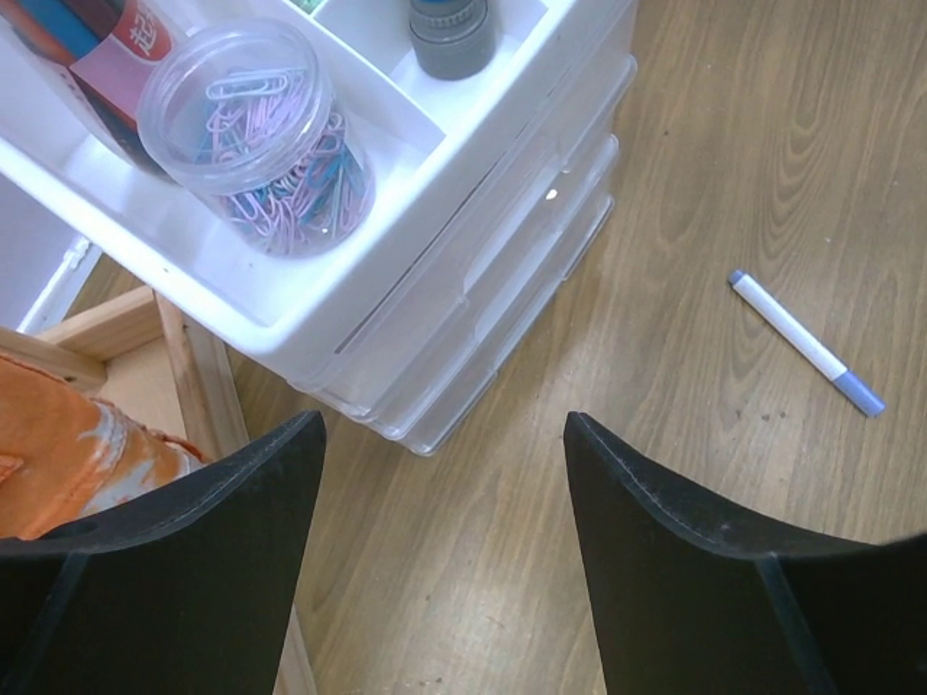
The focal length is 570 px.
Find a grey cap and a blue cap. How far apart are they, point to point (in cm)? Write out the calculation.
Grey cap: pixel (452, 29), depth ≈ 20.7 cm
Blue cap: pixel (848, 382), depth ≈ 35.2 cm
Offset in the image plane ≈ 28.0 cm
Depth offset = 35.2 - 20.7 = 14.5 cm
Straight-line distance = √(offset in the image plane² + depth offset²) = √(28.0² + 14.5²) = 31.5 cm
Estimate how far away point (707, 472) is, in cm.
35.8
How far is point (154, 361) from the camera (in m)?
0.436
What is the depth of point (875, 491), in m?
0.340
